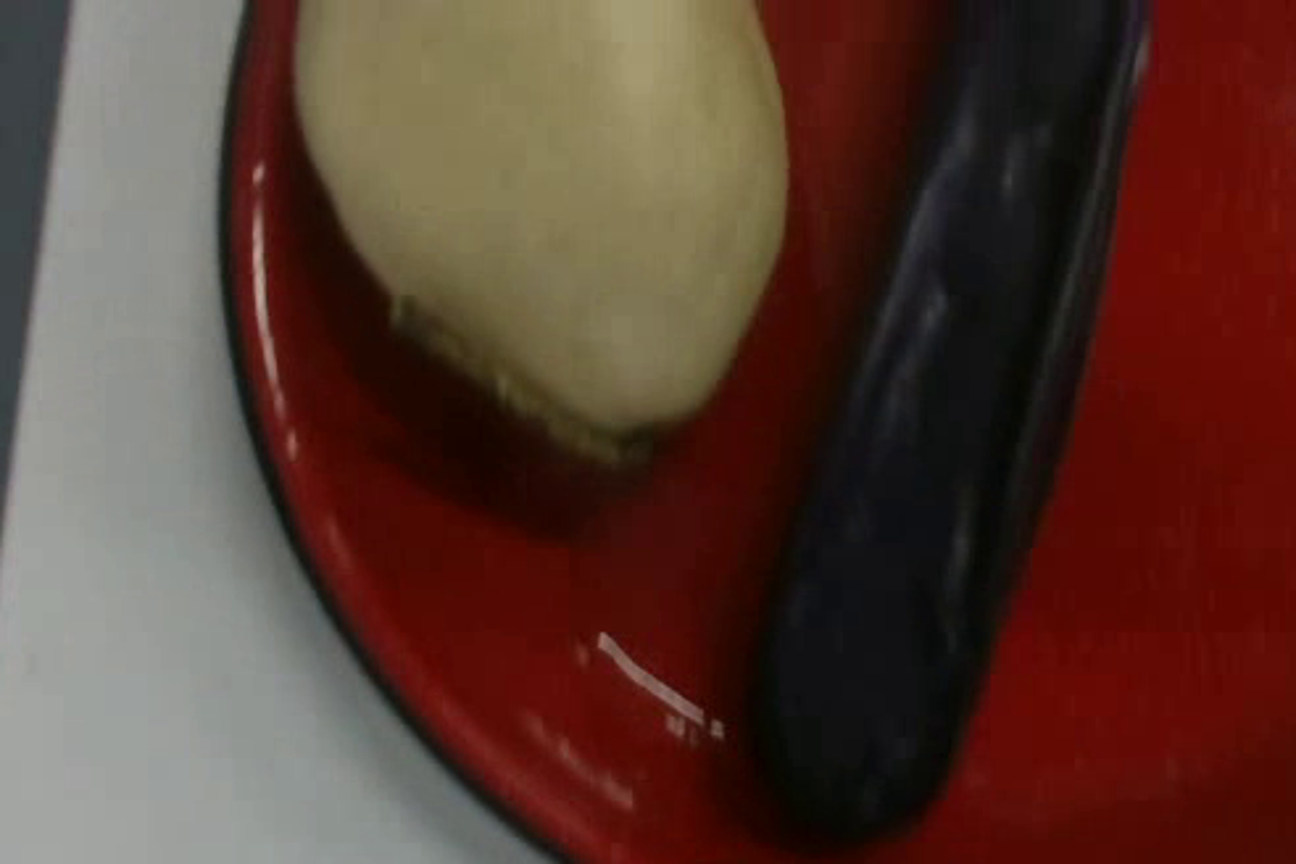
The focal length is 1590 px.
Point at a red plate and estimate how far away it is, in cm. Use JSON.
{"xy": [1247, 794], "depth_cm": 26.4}
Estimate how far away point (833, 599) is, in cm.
24.4
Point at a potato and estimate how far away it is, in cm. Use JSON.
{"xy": [546, 198], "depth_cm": 22.6}
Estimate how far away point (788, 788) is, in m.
0.251
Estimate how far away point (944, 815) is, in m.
0.268
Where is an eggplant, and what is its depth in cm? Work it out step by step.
Location: (941, 449)
Endpoints: (846, 375), (1063, 442)
Span in the image = sqrt((1063 - 846)**2 + (442 - 375)**2) = 227 px
Actual span ~ 3.5 cm
Distance from the camera = focal length * actual span / span in the image = 1590 * 3.5 / 227 = 24.5 cm
